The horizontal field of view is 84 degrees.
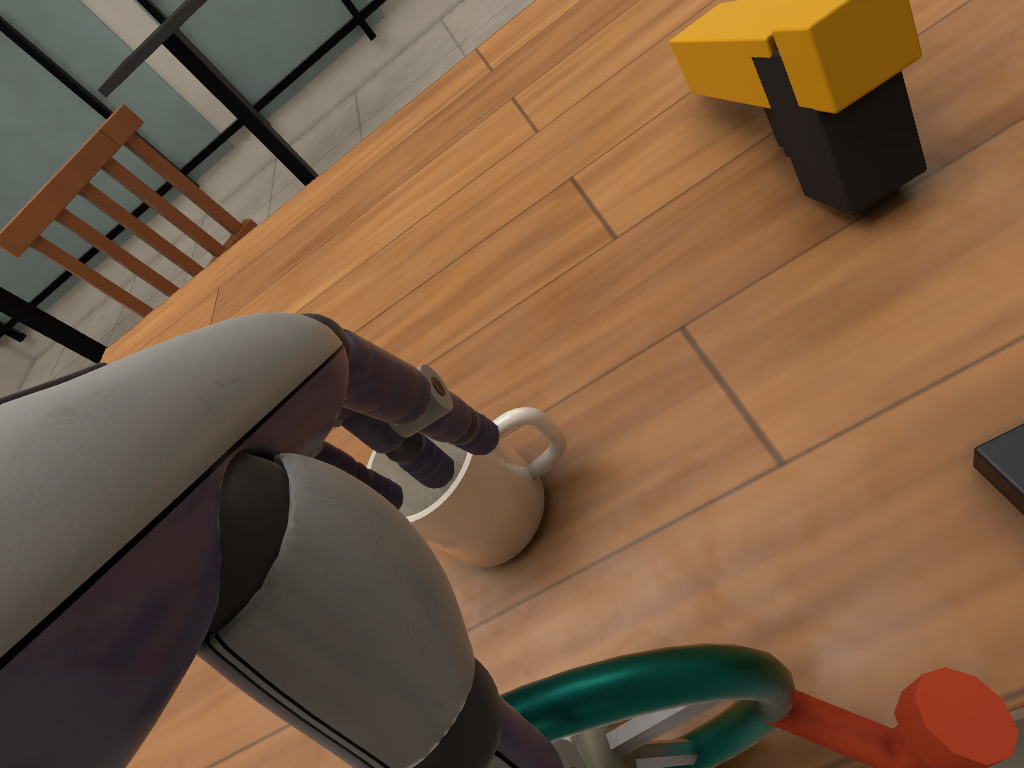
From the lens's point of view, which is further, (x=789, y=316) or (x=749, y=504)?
(x=789, y=316)

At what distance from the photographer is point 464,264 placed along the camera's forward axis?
61.5cm

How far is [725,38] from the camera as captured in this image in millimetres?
389

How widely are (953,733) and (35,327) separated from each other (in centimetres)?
404.9

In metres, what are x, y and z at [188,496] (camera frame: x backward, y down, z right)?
(-0.066, 0.013, -0.038)

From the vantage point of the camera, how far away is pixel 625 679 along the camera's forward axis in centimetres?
15.9

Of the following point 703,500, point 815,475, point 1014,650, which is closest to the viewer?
point 1014,650

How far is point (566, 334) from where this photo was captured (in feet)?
1.55

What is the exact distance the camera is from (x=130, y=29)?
364.1 centimetres

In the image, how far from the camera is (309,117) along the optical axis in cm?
423.2

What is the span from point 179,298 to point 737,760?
1.16 m

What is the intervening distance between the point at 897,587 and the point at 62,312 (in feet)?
19.89

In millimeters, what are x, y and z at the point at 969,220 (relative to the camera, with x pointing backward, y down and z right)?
(-341, -98, 275)

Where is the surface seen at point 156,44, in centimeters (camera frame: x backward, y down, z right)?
(-249.7, -149.3, -156.3)

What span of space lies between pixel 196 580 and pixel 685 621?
11.56 inches

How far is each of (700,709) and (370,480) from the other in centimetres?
13.8

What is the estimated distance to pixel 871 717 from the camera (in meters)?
0.24

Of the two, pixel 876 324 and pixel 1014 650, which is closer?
pixel 1014 650

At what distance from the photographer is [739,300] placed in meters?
0.40

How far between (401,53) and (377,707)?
4749 mm

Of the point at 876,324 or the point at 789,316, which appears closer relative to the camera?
the point at 876,324

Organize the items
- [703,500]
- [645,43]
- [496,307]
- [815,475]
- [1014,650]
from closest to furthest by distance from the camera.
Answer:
[1014,650] → [815,475] → [703,500] → [496,307] → [645,43]

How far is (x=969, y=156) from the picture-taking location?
1.194 ft
